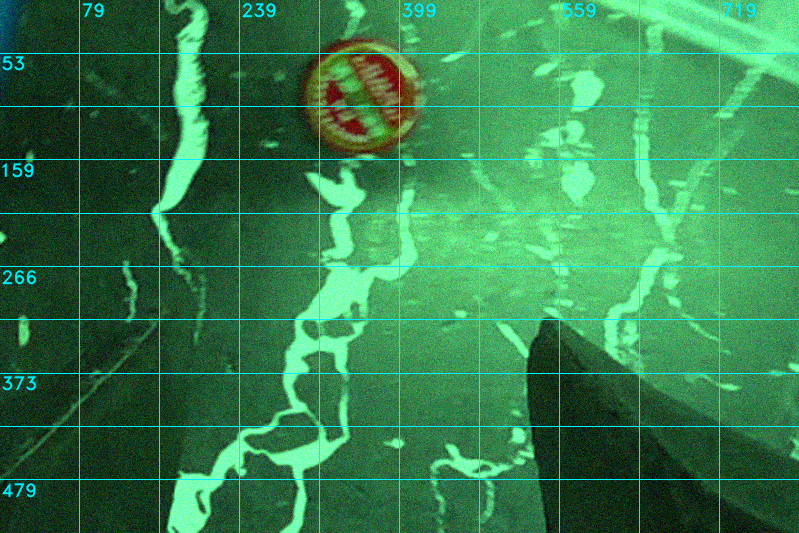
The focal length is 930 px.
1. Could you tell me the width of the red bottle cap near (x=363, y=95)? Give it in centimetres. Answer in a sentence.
That'd be about 2.7 cm.
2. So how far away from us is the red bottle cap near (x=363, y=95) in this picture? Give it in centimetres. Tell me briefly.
Maybe 20.6 cm.
